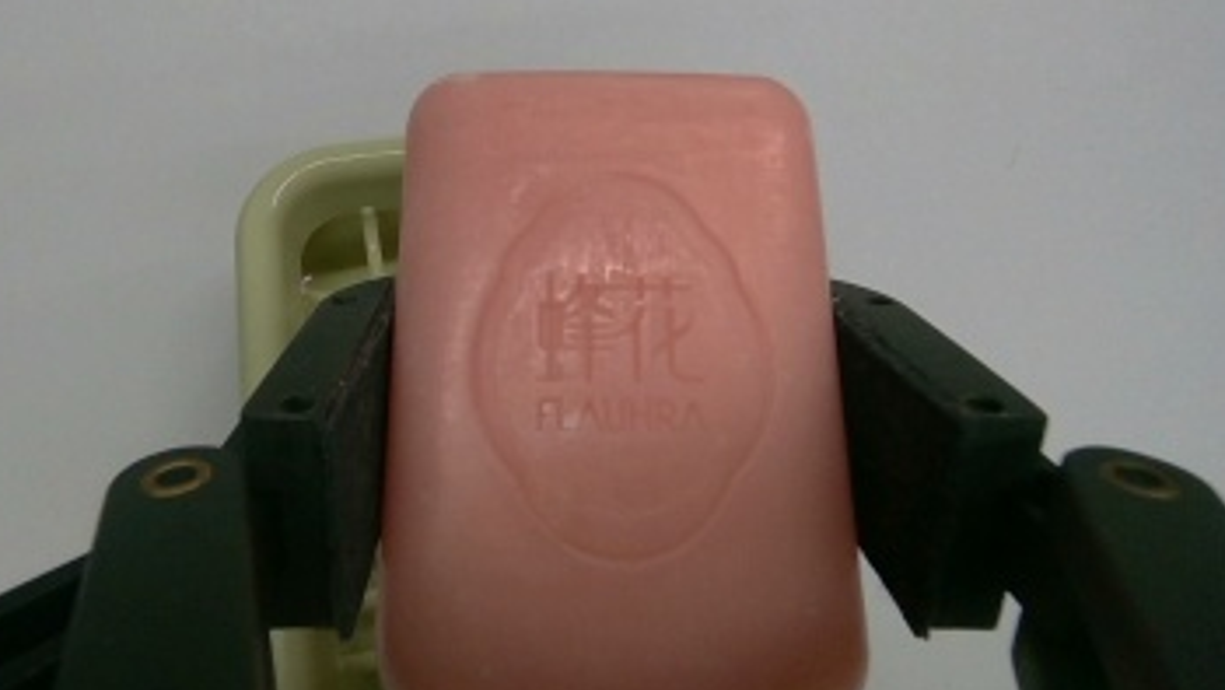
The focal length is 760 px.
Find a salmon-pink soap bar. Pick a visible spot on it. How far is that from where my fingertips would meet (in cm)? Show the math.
Where the fingertips would meet: pixel (586, 341), depth ≈ 11.4 cm
Salmon-pink soap bar: pixel (621, 537), depth ≈ 7.7 cm
Ahead = object depth − fingertip depth = 7.7 − 11.4 = -3.7 cm
Right of the fingertips ≈ 0.0 cm
Down from the fingertips ≈ 1.7 cm
Straight-line distance = √(ahead² + right² + down²) = √((-3.7)² + 0.0² + 1.7²) = 4.1 cm
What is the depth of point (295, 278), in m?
0.15
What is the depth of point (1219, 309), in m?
0.19
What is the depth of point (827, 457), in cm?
8.2
